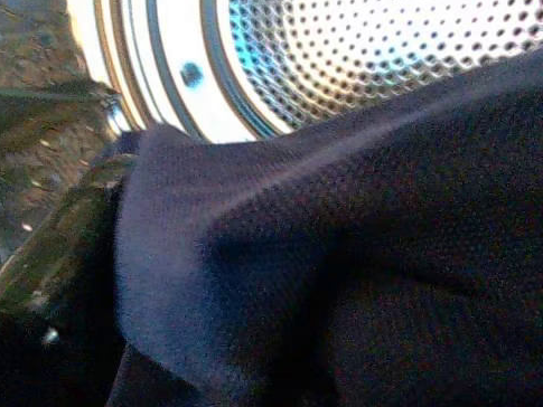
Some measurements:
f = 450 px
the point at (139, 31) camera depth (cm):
47
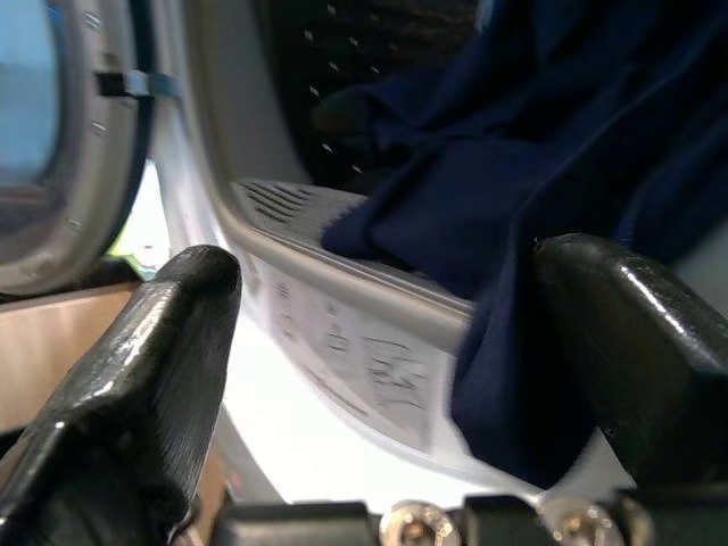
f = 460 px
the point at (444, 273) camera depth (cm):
19
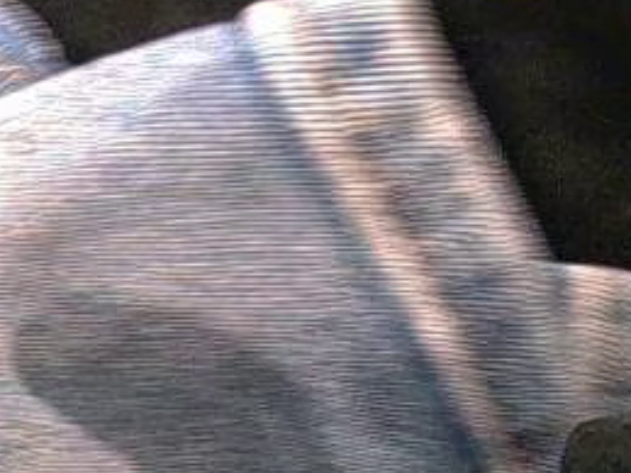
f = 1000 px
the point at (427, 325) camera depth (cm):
10
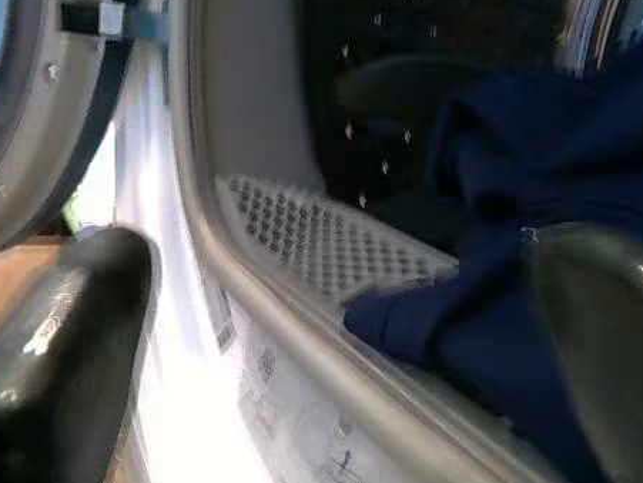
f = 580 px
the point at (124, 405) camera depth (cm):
8
